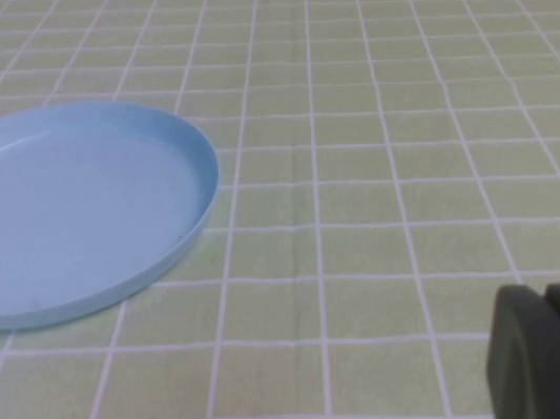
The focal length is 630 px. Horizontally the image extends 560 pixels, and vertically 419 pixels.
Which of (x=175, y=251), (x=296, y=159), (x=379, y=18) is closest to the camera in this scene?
(x=175, y=251)

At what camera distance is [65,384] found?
267 mm

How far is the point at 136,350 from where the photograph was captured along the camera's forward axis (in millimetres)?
280

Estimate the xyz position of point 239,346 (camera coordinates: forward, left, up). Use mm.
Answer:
(280, 18, -61)

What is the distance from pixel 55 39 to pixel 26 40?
2.2cm

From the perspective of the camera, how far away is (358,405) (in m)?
0.26

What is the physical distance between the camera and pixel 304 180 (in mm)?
373

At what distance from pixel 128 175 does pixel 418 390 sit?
209mm

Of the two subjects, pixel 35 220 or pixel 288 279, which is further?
pixel 35 220

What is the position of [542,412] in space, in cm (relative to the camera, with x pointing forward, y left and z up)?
(6.6, -2.7, -2.1)

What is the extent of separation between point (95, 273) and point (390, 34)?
0.33 m

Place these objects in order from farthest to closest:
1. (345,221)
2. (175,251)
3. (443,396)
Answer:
(345,221) > (175,251) > (443,396)

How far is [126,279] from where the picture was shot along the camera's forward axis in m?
0.29

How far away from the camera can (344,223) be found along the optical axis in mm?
343

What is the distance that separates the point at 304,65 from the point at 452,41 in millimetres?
126

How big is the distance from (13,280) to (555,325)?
10.97 inches

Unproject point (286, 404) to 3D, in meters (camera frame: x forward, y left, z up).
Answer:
(0.257, -0.003, -0.079)

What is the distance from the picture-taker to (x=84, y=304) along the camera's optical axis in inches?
11.28

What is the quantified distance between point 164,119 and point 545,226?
236 millimetres

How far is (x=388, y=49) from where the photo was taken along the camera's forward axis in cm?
50.2

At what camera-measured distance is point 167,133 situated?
1.319ft

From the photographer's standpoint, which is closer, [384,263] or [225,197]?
[384,263]

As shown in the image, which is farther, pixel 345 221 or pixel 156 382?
pixel 345 221
